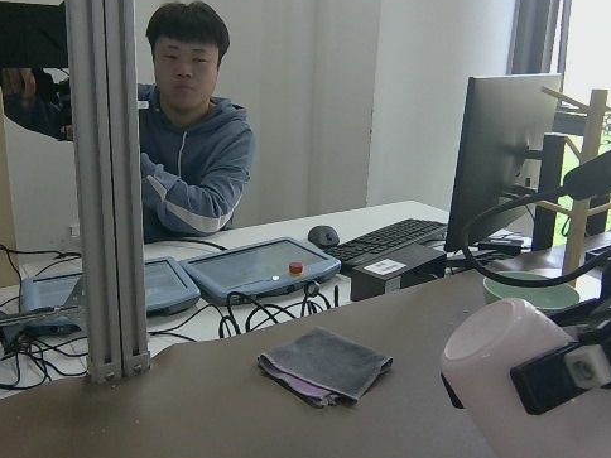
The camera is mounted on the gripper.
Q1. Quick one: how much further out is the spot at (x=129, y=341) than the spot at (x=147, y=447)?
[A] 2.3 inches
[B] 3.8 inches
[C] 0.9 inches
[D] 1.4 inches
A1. B

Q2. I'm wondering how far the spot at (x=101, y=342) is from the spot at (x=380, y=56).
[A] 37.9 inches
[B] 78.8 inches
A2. B

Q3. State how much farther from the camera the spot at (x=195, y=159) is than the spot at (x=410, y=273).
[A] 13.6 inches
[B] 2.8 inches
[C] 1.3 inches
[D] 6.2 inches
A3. A

